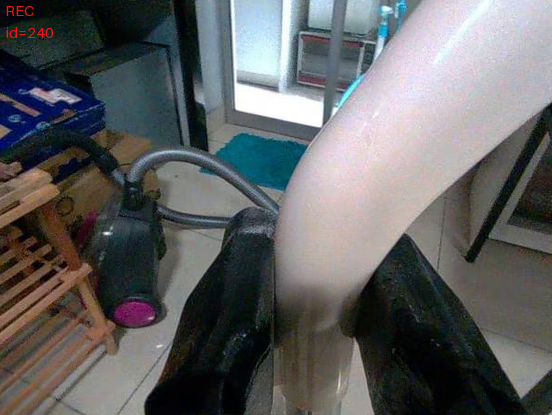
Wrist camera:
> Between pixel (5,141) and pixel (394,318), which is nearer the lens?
pixel (394,318)
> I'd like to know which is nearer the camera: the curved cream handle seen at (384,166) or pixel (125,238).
The curved cream handle seen at (384,166) is closest.
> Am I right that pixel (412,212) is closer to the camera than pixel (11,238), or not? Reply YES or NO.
YES
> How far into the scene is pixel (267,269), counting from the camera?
Looks like 6.7 cm.
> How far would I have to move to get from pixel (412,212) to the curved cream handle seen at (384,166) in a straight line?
Around 1.1 cm.
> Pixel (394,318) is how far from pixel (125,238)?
It comes to 79.7 cm.
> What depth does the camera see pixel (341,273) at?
Pixel (341,273) sits about 6.5 cm away.
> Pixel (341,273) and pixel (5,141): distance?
Looks like 86.7 cm.
